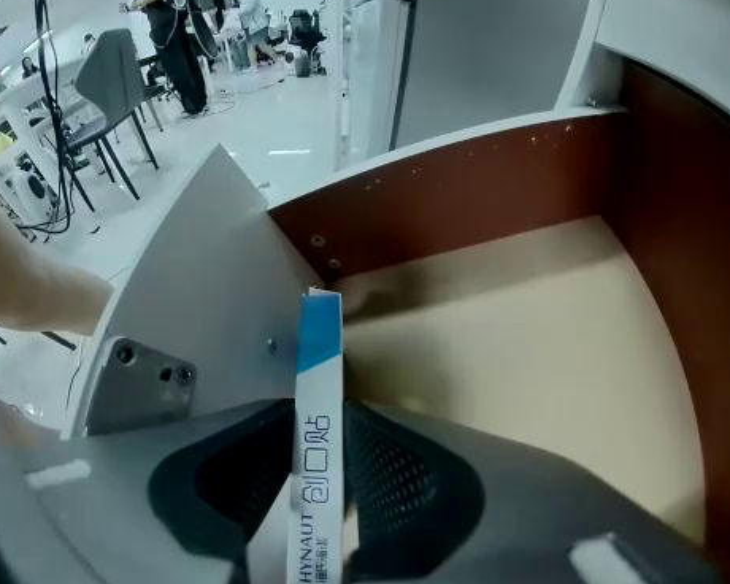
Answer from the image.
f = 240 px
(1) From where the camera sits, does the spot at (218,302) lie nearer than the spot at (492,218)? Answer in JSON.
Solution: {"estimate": true}
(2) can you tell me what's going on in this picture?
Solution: a gripper is holding a slim blue and white box over an open drawer with a pale bottom, with chairs and people in a bright room behind it.
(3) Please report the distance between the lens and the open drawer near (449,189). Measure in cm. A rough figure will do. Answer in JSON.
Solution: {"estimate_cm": 16}
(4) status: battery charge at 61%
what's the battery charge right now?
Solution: the battery charge is at 61%.
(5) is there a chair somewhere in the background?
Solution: yes, there's a grey chair with dark legs at the upper left.
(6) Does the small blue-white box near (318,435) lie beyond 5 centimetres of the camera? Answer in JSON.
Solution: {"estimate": true}
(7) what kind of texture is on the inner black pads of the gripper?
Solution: they have a grid-like texture of small bumps or holes.
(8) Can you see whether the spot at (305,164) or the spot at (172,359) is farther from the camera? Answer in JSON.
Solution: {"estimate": "spot at (305,164)"}
